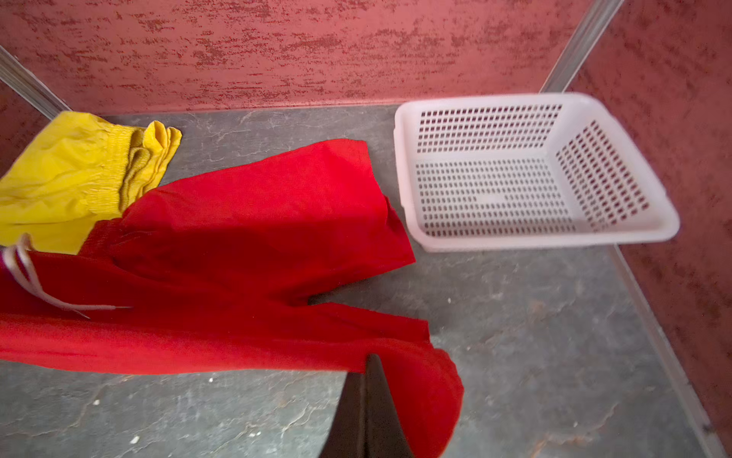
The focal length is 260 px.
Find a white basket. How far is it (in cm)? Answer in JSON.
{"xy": [527, 170], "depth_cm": 49.4}
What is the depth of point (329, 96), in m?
0.631
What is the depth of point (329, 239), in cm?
43.7
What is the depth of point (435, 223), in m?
0.457
